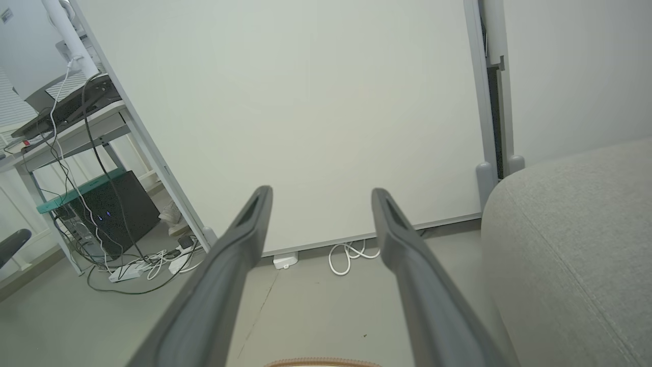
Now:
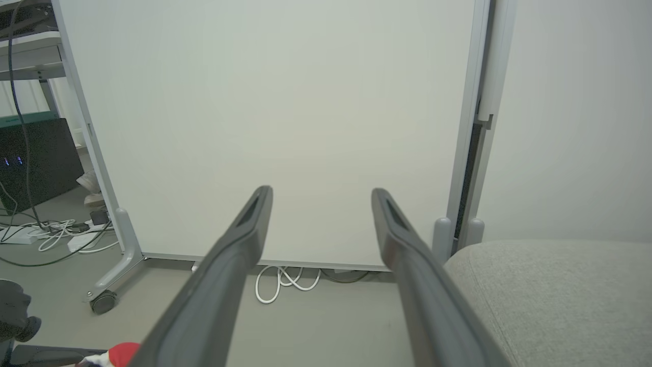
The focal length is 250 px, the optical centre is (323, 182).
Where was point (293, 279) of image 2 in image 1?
[360, 251]
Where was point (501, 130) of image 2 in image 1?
[516, 69]
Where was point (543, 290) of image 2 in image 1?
[569, 193]
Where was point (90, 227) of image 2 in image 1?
[181, 251]
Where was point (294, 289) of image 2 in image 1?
[363, 259]
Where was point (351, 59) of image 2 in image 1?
[359, 48]
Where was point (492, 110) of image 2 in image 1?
[502, 52]
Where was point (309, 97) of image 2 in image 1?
[332, 91]
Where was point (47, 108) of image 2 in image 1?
[114, 166]
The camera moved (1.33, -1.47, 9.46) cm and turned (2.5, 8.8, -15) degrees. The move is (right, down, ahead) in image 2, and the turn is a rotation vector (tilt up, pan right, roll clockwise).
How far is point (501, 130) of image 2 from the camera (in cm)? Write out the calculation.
Same point in image 1: (516, 69)
Lens distortion: too large to triangulate
Depth by eye ≈ 55.2 cm
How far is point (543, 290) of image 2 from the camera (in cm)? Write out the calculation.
Same point in image 1: (569, 193)
Lens distortion: too large to triangulate
Depth by eye ≈ 26.8 cm
